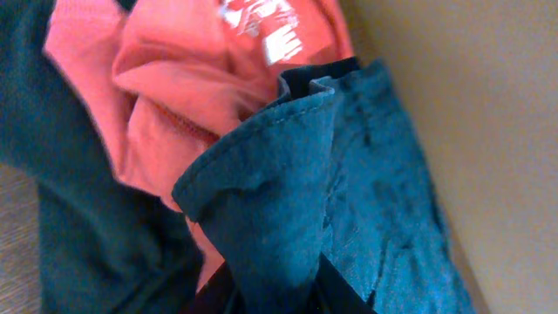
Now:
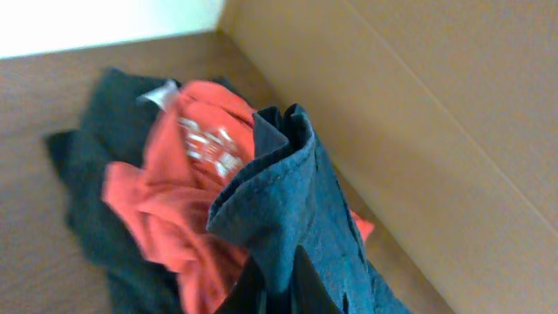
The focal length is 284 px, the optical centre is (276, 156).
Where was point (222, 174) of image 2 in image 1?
[272, 61]
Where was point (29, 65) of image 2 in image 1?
out of view
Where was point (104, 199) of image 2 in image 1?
[46, 50]
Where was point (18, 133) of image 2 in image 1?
out of view
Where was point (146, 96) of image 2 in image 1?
out of view
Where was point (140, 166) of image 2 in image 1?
[129, 11]
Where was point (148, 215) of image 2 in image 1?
[130, 97]
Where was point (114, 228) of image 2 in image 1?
[61, 108]
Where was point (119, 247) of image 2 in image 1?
[68, 144]
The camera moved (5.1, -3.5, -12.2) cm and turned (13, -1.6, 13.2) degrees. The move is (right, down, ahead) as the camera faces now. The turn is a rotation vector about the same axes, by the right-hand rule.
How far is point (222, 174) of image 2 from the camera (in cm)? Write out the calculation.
In image 1: (272, 61)
Lens distortion: small
Without the rotation = (272, 61) rotated by (-13, 1.6, -13.2) degrees = (267, 131)
Disparity in x = 267 - 222 = 45 px
Pixels from centre = 267 - 276 = -9 px
Depth = (focal length × move right - pixels from centre × move ahead) / disparity = (284 × 5.1 - (-9) × (-12.2)) / 45 = (1448.4 - 109.8) / 45 = 1338.6 / 45 = 29.7 cm
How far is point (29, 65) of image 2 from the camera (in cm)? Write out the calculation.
In image 1: out of view, so can't triangulate
Depth by eye ≈ 32.4 cm
